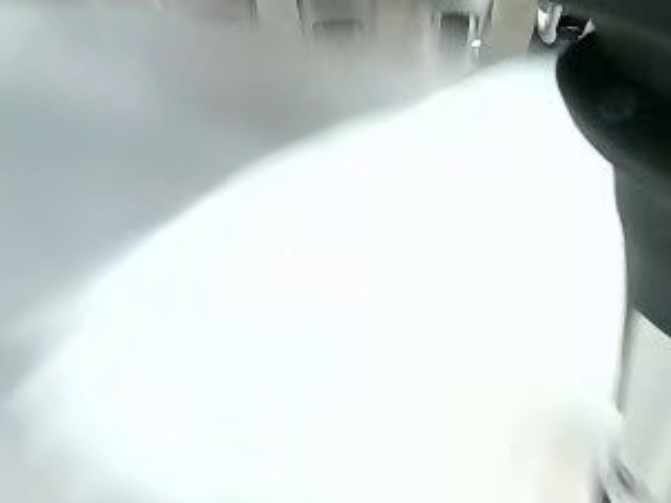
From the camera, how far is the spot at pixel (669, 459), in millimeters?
116 mm

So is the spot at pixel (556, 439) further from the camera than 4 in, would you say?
yes

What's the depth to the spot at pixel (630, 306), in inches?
4 in

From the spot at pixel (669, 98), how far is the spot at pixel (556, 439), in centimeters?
16 cm

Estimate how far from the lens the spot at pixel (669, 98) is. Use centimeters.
7 cm

